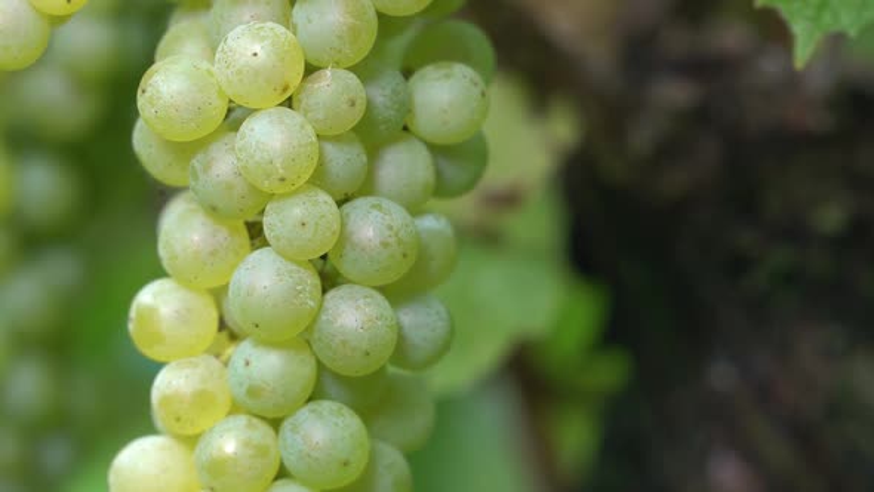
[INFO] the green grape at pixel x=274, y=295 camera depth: 248 mm
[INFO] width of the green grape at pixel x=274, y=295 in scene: 14 mm
